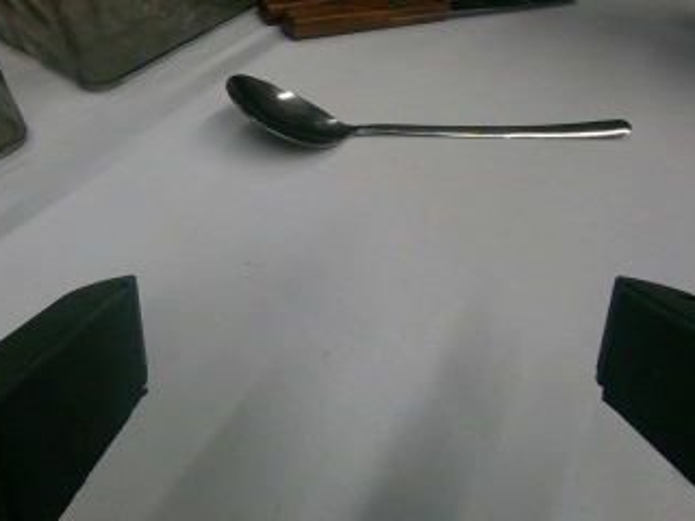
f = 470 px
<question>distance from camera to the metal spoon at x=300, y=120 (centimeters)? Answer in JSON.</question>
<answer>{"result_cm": 18.3}</answer>
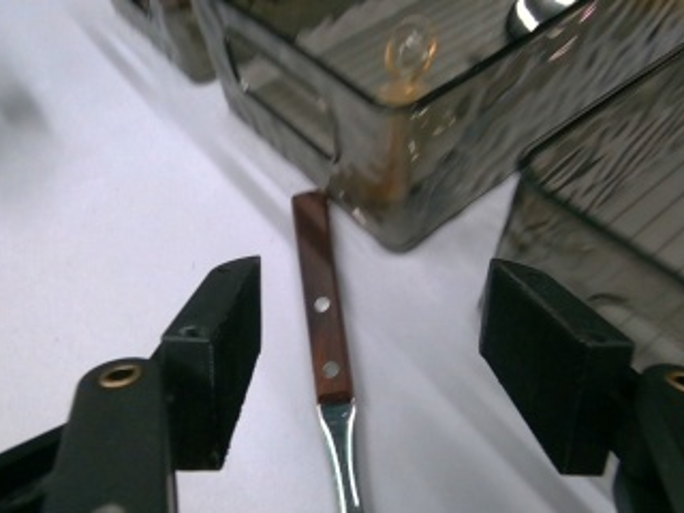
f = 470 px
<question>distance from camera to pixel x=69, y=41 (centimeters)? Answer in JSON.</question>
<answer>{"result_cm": 34.1}</answer>
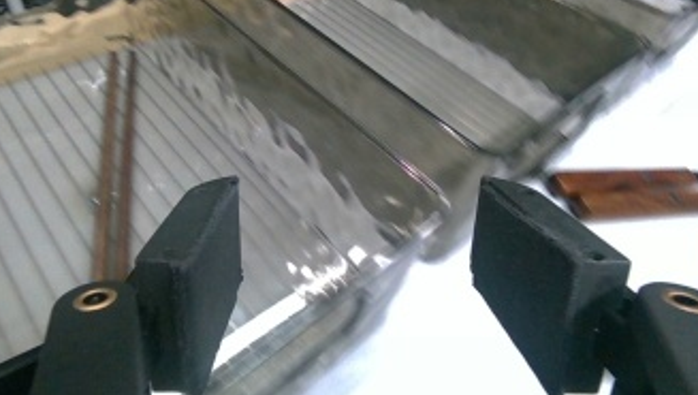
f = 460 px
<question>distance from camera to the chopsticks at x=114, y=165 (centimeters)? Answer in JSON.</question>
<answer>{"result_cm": 22.9}</answer>
